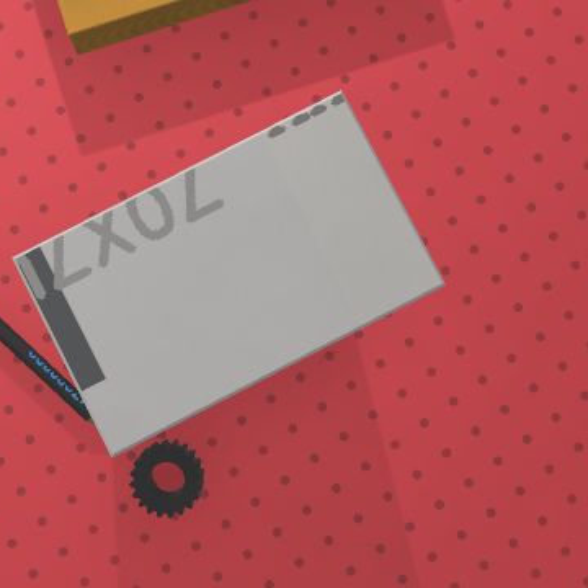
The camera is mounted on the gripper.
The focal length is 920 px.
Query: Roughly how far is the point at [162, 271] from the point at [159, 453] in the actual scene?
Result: Roughly 16.4 cm.
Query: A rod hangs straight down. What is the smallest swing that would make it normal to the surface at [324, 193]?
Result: Roughly 0 degrees.
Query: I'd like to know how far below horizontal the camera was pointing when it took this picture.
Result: Roughly 84 degrees.
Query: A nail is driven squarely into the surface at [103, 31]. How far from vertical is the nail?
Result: Roughly 89 degrees.
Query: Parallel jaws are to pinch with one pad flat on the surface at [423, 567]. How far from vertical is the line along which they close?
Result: Roughly 0 degrees.
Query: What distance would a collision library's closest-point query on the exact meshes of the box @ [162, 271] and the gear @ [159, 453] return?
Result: Roughly 0.9 cm.
